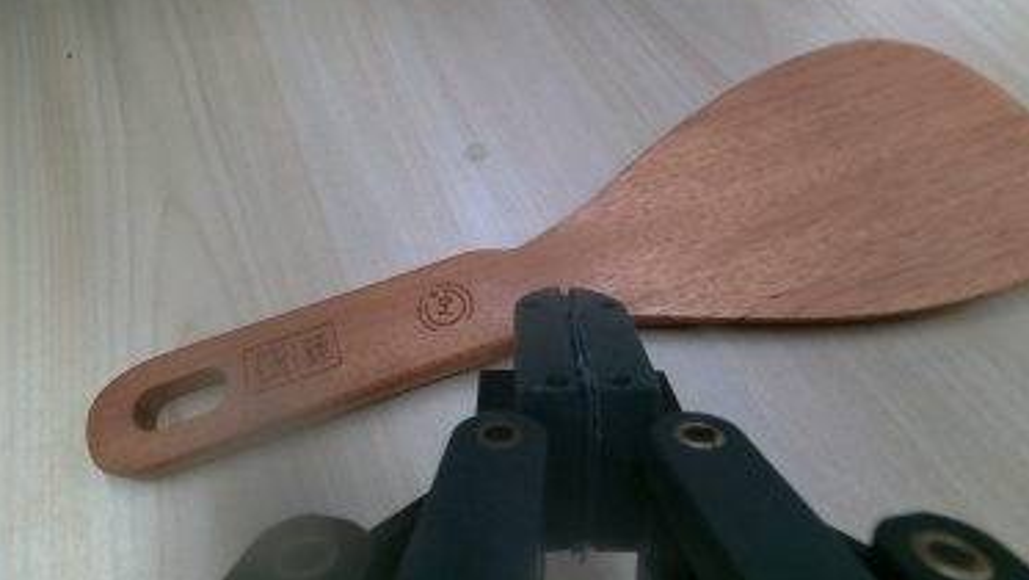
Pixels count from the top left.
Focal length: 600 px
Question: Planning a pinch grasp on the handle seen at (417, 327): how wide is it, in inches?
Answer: about 0.9 inches

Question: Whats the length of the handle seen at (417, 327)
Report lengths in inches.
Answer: about 3.7 inches

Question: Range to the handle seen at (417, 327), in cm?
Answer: about 12.6 centimetres

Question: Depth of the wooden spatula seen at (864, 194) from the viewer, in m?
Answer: about 0.137 metres

